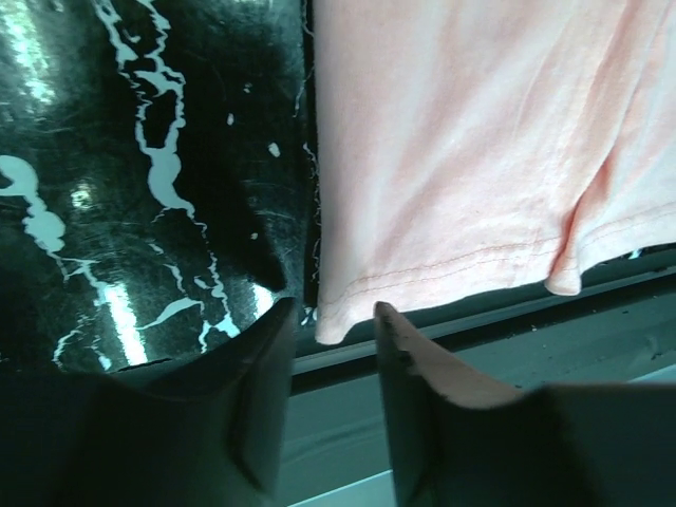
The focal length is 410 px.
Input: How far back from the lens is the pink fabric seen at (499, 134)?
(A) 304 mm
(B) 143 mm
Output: (B) 143 mm
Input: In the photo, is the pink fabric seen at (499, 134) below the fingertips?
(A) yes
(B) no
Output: (B) no
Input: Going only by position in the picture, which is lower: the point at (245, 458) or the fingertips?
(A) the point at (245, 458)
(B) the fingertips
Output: (A) the point at (245, 458)
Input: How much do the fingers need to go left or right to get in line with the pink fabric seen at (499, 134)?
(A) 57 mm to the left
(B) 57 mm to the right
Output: (B) 57 mm to the right
